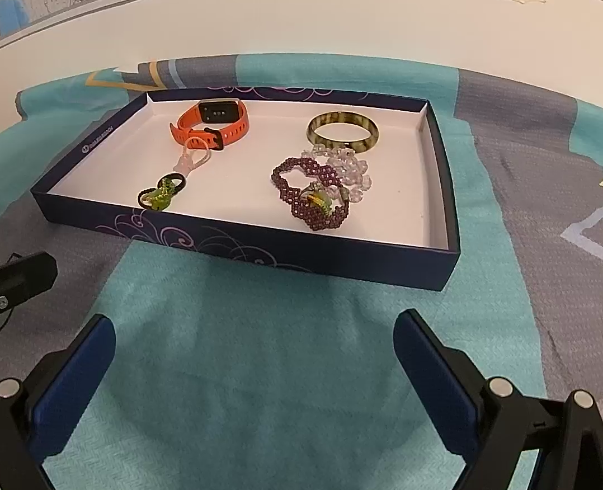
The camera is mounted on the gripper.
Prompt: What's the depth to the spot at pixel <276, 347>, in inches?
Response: 6.3 in.

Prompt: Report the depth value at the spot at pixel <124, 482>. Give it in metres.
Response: 0.108 m.

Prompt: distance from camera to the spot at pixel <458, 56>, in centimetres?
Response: 31.4 cm.

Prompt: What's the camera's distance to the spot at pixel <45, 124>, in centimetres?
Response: 37.5 cm.

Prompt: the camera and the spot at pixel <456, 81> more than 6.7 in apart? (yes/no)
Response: Yes.

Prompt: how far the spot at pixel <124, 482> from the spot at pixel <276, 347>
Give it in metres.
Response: 0.098 m.

